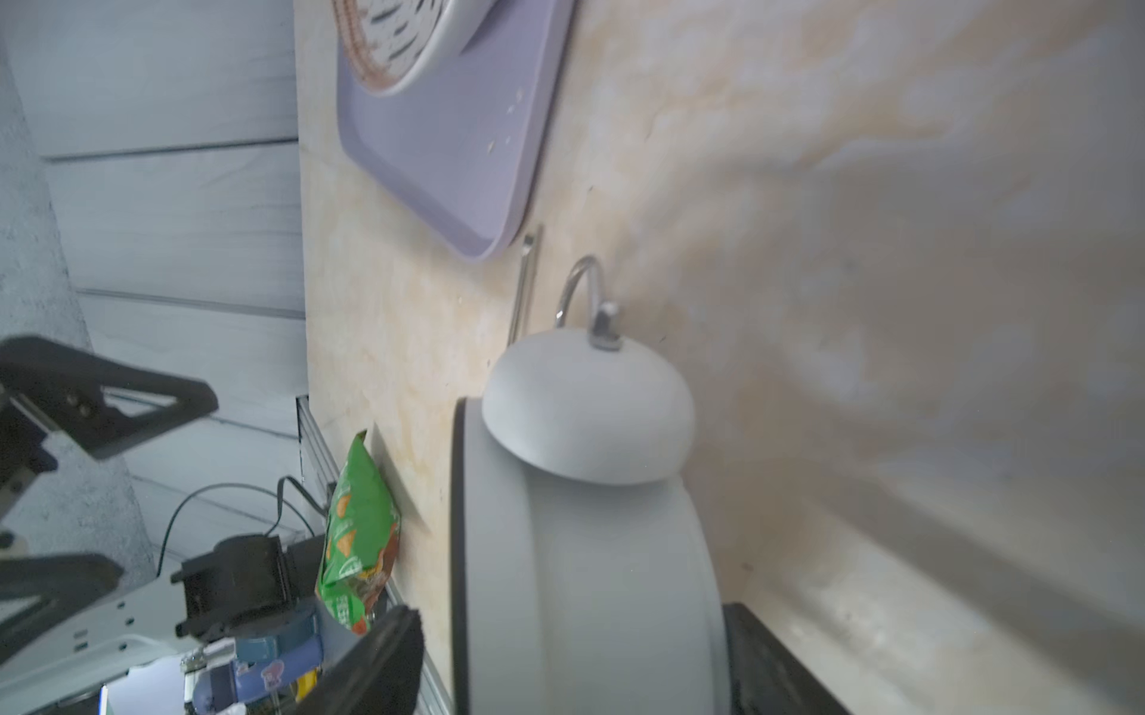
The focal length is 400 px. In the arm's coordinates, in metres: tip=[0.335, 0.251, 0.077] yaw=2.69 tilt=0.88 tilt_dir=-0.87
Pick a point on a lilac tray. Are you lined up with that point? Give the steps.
Lilac tray: at (447, 140)
Where the gripper would land if lowered straight down: (709, 518)
Gap right in the image ≈ -0.166 m
Gap up in the image ≈ 0.157 m
Image right, in the arm's axes = (cos(yaw), sin(yaw)) = (cos(2.69), sin(2.69)) = (-0.900, 0.436)
Image up, in the arm's axes = (-sin(yaw), cos(yaw)) = (-0.436, -0.900)
Move = gap right · image right + gap up · image up = -0.166 · (-0.900, 0.436) + 0.157 · (-0.436, -0.900) = (0.081, -0.214) m
Target = tip + move = (0.335, 0.251) + (0.081, -0.214) = (0.416, 0.037) m
Distance to move = √(0.081² + (-0.214)²) = 0.229 m
Lined up (within 0.02 m)? 0.229 ≥ 0.02, so no
